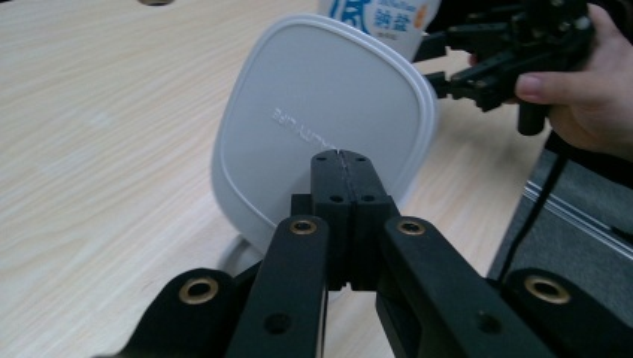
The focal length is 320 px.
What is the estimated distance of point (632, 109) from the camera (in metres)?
0.23

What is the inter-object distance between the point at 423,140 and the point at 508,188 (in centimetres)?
24.0

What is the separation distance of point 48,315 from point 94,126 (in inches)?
6.49

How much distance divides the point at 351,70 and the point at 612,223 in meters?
1.62

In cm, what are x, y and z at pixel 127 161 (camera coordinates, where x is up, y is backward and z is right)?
(1.4, -26.8, -15.6)

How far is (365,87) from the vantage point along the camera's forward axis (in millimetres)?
130

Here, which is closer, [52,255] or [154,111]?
[52,255]

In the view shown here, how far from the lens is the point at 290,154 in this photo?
14.2 cm

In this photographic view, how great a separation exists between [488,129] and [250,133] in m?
0.32

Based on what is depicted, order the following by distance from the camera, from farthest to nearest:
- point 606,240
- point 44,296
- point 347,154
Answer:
point 606,240 > point 44,296 > point 347,154

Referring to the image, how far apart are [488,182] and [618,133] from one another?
0.10 metres

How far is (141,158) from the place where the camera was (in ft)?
0.89

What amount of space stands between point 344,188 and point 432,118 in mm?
54

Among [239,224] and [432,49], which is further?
[432,49]

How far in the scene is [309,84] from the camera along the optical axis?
0.449 feet

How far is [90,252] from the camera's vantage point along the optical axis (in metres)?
0.22

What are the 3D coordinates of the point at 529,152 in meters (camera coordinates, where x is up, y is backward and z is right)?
(0.028, -0.354, 0.237)

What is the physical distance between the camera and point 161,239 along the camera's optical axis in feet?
0.76

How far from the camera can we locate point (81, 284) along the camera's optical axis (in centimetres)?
20.5

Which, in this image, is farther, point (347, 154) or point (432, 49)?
point (432, 49)

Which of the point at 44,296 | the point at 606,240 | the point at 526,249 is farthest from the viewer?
the point at 606,240

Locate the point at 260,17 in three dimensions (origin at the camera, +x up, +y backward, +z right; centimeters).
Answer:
(22.6, -45.2, -7.6)

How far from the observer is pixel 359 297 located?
225mm
